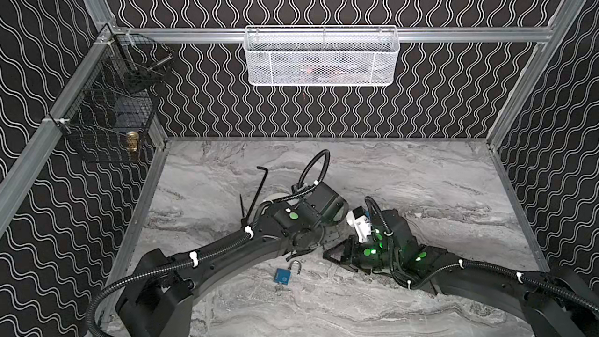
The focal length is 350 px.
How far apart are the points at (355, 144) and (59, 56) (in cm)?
85.6
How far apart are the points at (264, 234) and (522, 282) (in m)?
0.381
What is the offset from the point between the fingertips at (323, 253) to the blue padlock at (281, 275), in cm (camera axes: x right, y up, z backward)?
-10.5, -7.7, -8.3
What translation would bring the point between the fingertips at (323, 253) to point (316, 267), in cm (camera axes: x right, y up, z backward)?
-1.5, -6.0, -10.3
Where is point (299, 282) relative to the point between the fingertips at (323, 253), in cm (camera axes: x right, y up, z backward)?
-5.9, -9.3, -8.3
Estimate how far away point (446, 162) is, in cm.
116.6
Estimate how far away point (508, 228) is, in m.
1.010
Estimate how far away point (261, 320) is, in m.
0.846
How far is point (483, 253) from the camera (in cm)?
96.0
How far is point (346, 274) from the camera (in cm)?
92.1
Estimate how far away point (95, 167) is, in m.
0.899
